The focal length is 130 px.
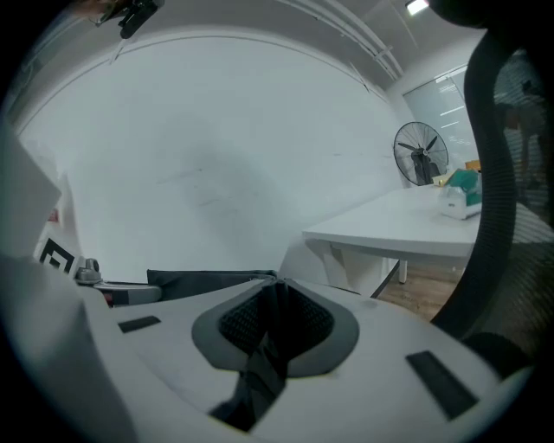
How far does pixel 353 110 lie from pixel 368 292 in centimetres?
146.7

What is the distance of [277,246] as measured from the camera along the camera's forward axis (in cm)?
50.3

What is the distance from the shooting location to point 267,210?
1.616ft

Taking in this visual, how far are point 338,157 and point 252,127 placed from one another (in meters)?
0.505

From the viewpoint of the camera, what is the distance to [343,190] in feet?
2.216

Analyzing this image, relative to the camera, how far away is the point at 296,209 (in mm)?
544

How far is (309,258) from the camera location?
563 mm

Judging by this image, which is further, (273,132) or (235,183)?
(273,132)

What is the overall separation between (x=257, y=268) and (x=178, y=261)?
0.906ft

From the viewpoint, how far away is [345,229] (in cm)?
35.1

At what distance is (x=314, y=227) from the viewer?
48.9cm

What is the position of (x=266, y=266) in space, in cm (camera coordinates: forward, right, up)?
(48.1, -4.5, -18.1)

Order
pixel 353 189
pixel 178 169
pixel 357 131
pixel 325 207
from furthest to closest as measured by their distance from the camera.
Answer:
1. pixel 357 131
2. pixel 353 189
3. pixel 325 207
4. pixel 178 169

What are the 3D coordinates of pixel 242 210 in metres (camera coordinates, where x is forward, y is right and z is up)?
(0.455, -0.125, 0.029)

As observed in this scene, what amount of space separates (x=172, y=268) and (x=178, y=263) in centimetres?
2.9

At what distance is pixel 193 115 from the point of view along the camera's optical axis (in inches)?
14.99

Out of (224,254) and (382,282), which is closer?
(224,254)

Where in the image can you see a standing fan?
[421, 152]
